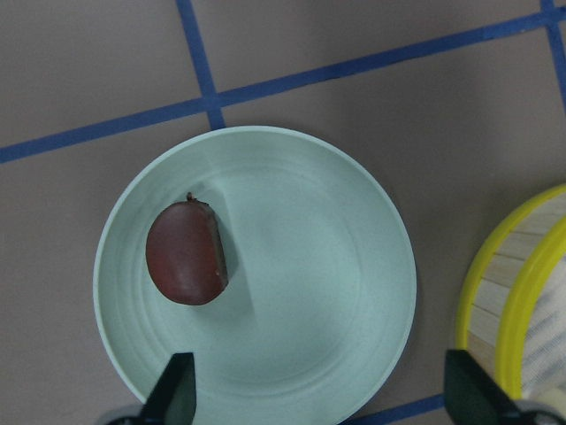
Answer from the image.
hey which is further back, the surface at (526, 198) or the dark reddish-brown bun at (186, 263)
the surface at (526, 198)
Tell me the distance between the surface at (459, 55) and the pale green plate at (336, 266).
about 167 millimetres
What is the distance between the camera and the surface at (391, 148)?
about 279 millimetres
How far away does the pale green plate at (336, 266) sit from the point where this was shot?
about 276 millimetres
